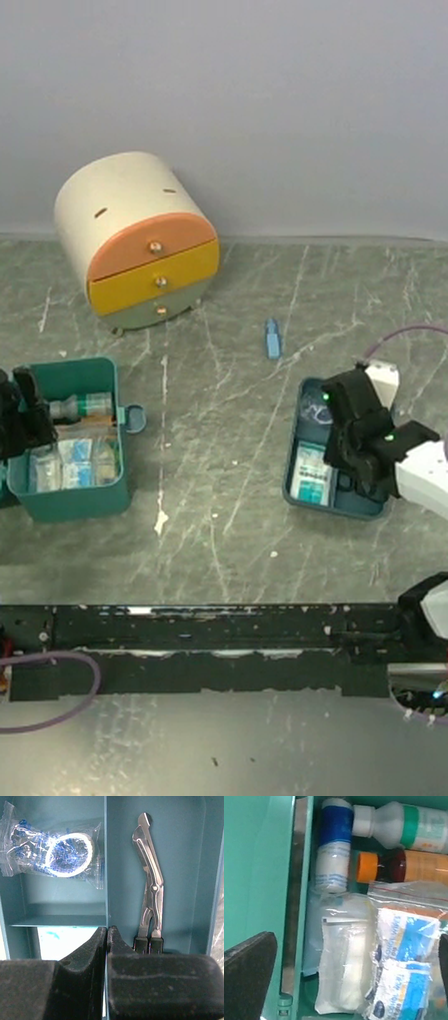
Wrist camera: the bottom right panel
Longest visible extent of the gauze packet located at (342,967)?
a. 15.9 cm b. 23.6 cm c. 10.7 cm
c

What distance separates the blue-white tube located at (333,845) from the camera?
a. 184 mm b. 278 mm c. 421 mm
b

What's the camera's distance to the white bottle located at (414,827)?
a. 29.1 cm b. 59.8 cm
a

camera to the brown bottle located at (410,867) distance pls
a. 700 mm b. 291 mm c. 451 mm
b

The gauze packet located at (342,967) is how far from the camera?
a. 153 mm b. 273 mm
b

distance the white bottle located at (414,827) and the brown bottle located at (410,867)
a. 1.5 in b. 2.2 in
a

